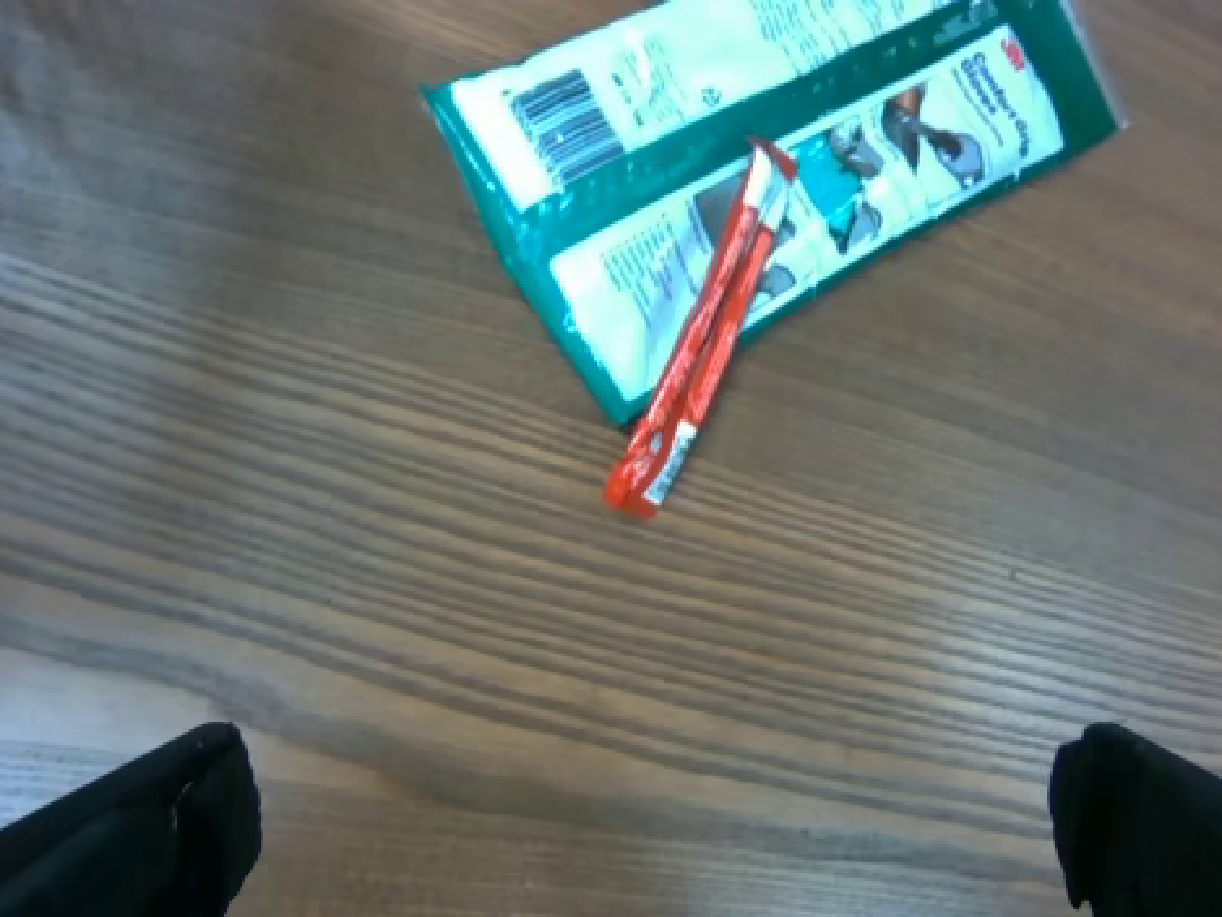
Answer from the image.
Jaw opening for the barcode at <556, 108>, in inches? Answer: Approx. 1.1 in
